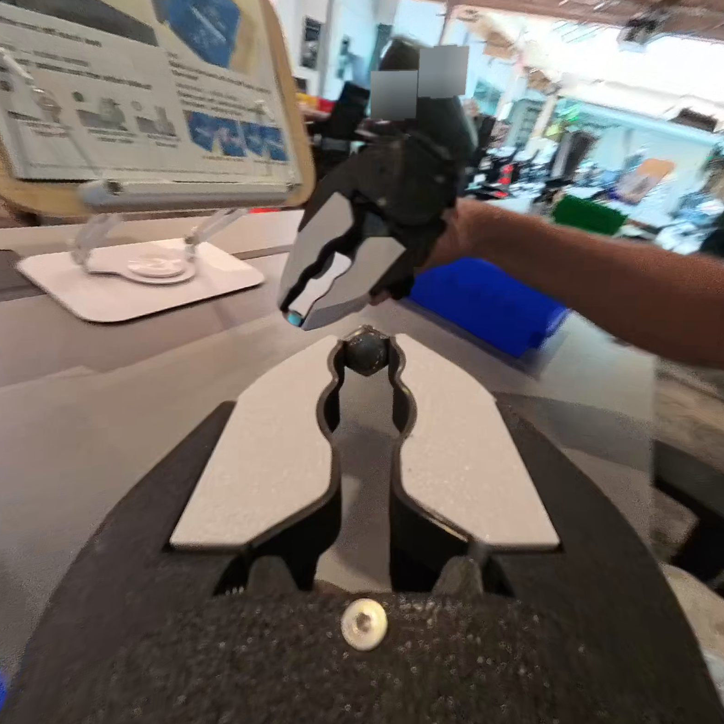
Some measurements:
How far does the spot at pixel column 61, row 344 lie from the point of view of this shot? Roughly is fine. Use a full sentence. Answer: The distance between the lens and the spot at pixel column 61, row 344 is 0.33 m.
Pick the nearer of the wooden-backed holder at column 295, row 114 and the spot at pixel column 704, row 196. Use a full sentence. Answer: Between the wooden-backed holder at column 295, row 114 and the spot at pixel column 704, row 196, the one that comes first in depth is the wooden-backed holder at column 295, row 114.
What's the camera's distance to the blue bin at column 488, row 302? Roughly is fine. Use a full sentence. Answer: Along the camera's viewing axis, the blue bin at column 488, row 302 is 0.50 m out.
